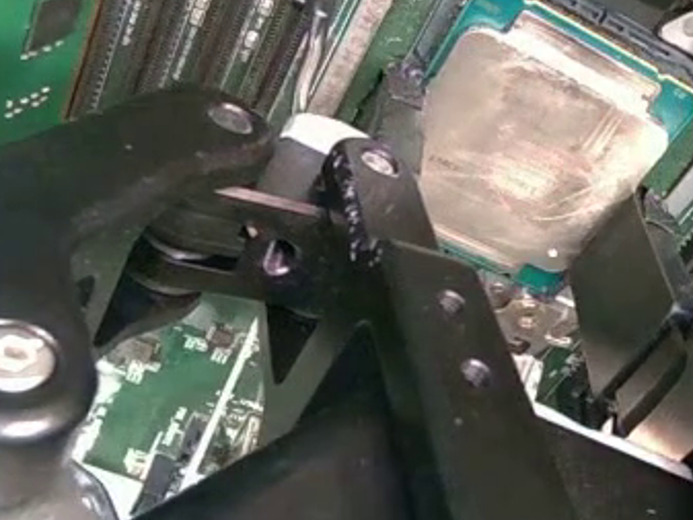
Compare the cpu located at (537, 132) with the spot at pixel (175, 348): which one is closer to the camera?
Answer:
the cpu located at (537, 132)
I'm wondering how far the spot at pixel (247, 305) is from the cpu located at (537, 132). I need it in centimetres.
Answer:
8 centimetres
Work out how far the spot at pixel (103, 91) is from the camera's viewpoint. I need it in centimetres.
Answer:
15 centimetres
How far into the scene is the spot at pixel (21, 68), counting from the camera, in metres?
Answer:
0.13 metres
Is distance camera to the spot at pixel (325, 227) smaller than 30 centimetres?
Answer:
yes
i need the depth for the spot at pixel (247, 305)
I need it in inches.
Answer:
7 inches
